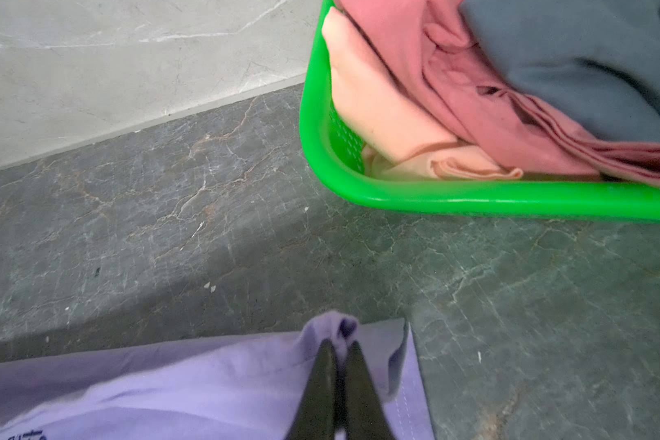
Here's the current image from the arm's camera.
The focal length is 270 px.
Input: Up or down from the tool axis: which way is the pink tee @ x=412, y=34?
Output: up
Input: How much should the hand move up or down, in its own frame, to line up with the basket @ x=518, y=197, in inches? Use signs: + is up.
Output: +1.0
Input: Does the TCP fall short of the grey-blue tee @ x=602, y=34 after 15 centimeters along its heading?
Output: nope
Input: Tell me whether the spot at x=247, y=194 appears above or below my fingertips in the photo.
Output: above
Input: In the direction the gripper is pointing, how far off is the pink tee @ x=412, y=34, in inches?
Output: 4.6
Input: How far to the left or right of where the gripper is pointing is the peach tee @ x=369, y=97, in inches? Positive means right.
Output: +0.8
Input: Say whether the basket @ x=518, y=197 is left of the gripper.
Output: nope
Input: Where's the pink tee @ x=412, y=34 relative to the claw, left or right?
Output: right
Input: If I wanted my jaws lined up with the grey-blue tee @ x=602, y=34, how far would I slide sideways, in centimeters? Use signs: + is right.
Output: +14.6
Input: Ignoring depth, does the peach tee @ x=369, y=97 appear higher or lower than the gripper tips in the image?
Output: higher
